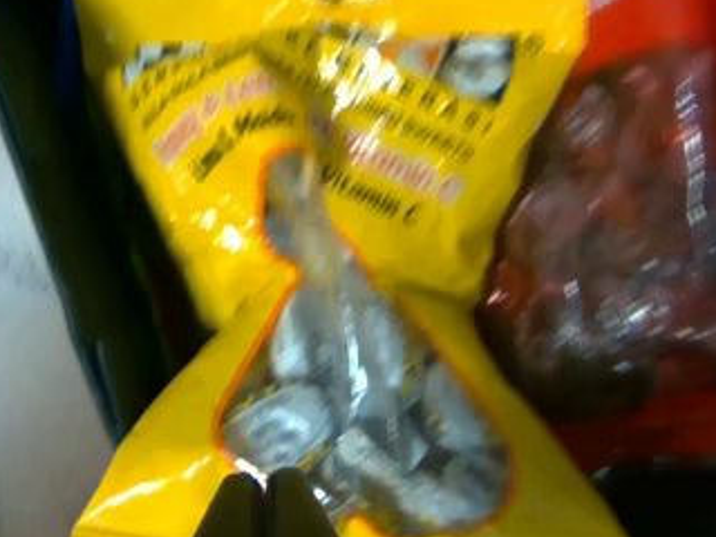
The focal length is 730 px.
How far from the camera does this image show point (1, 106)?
0.447 feet

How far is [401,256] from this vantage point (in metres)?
0.162

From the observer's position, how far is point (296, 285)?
153 millimetres

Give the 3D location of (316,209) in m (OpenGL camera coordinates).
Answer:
(-0.009, 0.013, -0.154)

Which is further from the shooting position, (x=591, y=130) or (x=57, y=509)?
(x=57, y=509)

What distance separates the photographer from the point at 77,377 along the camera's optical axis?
22.4 centimetres

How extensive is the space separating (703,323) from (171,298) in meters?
0.120

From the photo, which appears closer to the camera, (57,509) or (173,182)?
(173,182)

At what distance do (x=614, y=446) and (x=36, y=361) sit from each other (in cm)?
16.8

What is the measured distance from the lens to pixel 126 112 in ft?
0.537

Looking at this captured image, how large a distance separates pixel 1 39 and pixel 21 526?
0.544 ft

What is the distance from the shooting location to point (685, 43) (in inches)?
5.80

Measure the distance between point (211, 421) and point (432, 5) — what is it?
0.096 m

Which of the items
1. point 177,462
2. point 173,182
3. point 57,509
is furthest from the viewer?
point 57,509

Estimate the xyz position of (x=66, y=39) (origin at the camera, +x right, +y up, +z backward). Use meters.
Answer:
(-0.069, 0.054, -0.163)

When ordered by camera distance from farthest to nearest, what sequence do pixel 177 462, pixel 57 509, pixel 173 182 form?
pixel 57 509
pixel 173 182
pixel 177 462

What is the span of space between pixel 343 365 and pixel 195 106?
0.212 ft

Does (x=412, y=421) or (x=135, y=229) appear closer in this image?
(x=412, y=421)

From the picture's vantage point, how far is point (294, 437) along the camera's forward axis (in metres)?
0.144

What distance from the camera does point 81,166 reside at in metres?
0.163

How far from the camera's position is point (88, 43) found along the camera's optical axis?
0.165 metres

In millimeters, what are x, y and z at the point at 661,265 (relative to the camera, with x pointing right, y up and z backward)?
(62, 1, -161)

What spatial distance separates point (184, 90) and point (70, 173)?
3.2 cm
